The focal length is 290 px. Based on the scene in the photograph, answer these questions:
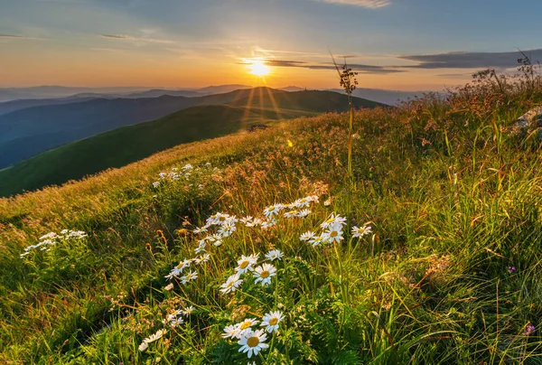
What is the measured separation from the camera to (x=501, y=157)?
10.9ft

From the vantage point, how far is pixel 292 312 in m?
1.87

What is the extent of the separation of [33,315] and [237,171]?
12.7 ft

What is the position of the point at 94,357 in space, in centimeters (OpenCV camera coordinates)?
(-149, 148, 248)

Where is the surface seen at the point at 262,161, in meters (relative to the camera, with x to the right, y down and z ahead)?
(-0.24, -0.60, 8.25)

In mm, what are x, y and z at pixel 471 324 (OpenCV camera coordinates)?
(1358, 962, 1986)

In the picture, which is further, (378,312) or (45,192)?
(45,192)

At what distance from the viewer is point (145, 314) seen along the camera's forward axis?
270 cm

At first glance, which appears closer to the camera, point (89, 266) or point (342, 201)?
point (342, 201)

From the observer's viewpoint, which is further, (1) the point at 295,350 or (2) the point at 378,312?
(2) the point at 378,312

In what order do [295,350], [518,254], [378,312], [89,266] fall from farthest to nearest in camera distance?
[89,266] → [518,254] → [378,312] → [295,350]

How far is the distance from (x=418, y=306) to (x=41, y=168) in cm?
9616

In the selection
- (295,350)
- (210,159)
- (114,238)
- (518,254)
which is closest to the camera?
(295,350)

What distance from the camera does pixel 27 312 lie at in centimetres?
388

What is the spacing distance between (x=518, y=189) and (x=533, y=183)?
0.73 ft

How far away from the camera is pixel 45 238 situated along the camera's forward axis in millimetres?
5645

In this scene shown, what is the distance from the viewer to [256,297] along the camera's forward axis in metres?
2.02

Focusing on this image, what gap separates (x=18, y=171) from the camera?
76.8 metres

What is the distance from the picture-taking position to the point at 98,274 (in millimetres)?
4512

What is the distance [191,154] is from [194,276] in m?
12.0

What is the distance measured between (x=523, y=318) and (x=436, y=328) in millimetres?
577

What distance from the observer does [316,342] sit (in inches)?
72.6

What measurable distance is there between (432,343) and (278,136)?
9503mm
